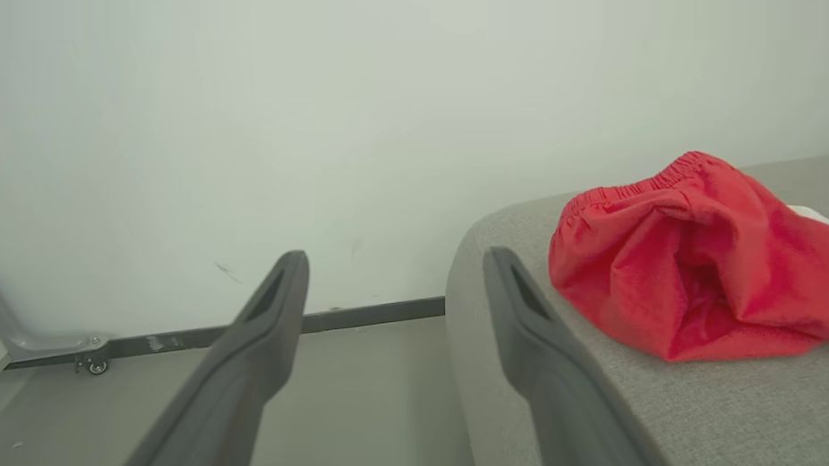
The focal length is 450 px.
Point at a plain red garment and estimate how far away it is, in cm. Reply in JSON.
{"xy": [701, 273], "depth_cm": 28.6}
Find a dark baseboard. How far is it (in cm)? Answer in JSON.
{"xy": [422, 309], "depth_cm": 97.9}
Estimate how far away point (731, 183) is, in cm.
27.0
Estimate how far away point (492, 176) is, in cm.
82.3
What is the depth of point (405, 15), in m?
0.69
